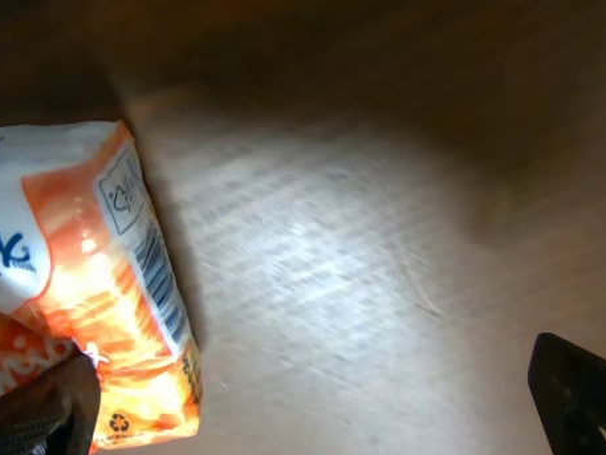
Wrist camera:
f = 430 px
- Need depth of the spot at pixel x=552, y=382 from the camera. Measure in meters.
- 0.084 m
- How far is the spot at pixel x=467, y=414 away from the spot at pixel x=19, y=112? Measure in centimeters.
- 15.9 cm
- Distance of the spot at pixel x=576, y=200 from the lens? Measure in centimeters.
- 11.2 cm
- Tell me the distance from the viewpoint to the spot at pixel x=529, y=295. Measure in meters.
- 0.126 m
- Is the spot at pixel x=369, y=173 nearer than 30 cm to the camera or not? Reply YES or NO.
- YES
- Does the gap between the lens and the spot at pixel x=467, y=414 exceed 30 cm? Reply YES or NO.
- NO
